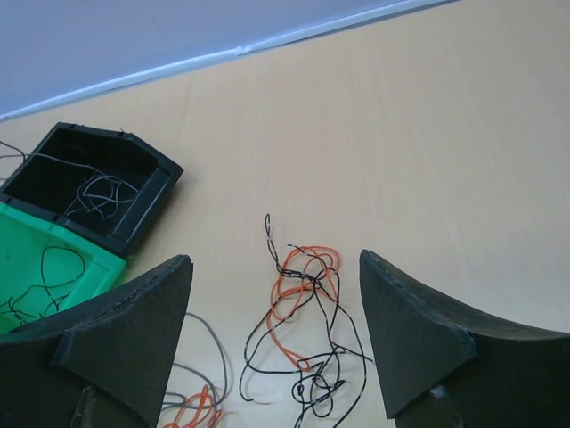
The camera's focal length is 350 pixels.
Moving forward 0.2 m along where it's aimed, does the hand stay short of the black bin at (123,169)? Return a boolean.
true
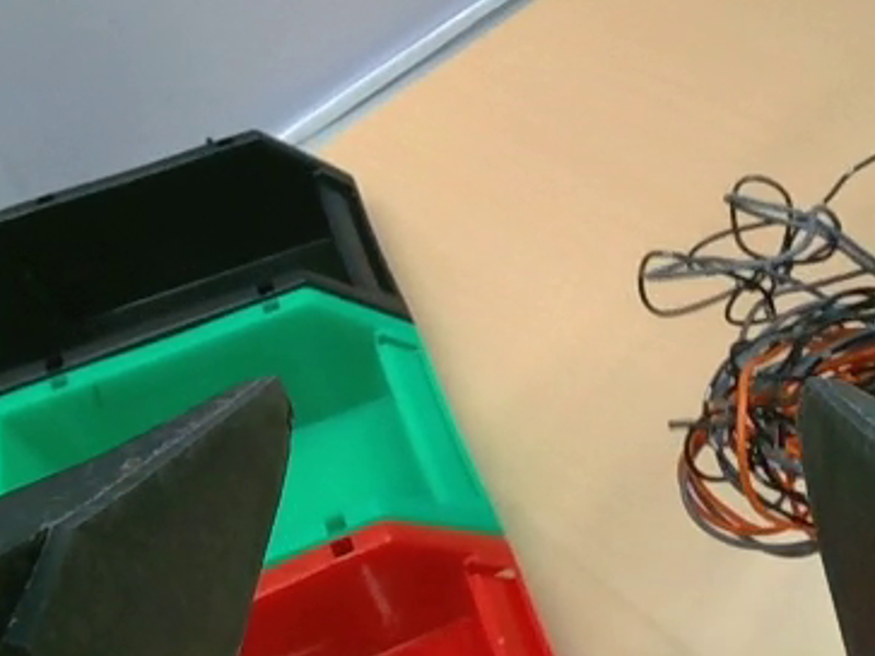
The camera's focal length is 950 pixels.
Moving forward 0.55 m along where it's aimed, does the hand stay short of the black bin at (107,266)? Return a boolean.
false
